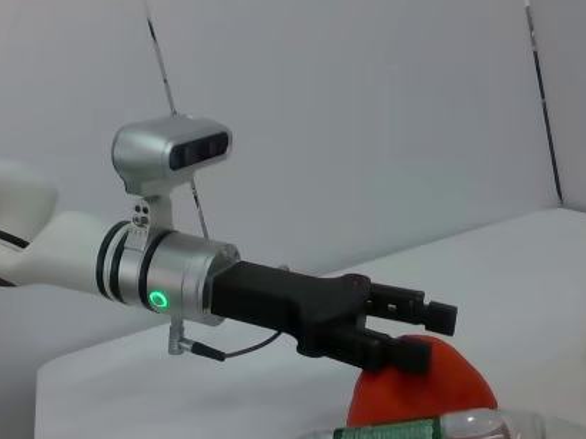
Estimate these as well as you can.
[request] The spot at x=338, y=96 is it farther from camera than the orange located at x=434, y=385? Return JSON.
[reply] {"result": true}
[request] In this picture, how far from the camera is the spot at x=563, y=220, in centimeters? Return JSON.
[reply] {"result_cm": 93.1}
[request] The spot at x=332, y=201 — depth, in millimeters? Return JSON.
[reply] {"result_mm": 925}
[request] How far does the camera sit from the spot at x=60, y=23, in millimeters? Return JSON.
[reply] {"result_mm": 822}
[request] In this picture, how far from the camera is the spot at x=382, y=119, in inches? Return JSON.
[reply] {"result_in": 36.2}
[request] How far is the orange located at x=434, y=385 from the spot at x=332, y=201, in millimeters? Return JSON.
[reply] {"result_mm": 449}
